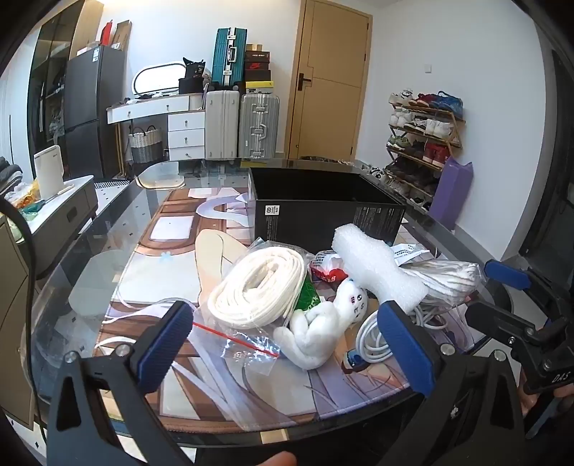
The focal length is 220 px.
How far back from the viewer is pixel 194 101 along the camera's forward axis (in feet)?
5.08

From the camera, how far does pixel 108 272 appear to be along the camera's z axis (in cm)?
18.6

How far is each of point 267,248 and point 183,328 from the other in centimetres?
11.1

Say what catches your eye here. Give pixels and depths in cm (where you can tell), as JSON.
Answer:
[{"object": "white cable", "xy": [373, 341]}, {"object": "white plush toy", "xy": [323, 326], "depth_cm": 14.0}, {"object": "shoe rack", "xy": [423, 143], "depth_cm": 143.5}, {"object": "white kettle", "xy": [50, 172]}, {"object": "open black box", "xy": [323, 212], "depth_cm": 21.5}]

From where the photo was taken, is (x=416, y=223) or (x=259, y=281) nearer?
(x=259, y=281)

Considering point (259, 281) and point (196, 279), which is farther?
point (196, 279)

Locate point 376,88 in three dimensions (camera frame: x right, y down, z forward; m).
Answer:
(1.062, -1.751, 1.984)

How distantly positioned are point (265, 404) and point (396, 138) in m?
2.05

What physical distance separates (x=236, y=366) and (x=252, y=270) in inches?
2.99

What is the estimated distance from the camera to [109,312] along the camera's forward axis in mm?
146

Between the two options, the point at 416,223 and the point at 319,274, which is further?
the point at 416,223

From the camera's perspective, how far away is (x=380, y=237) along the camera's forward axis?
0.25 meters

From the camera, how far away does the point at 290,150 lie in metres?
2.48

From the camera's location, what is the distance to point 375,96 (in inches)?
80.63

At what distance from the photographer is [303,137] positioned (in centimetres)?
240.9

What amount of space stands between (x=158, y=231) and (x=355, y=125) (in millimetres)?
2807

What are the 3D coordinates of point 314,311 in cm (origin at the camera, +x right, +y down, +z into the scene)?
(2.1, 5.3, 15.4)

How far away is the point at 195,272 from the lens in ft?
0.69
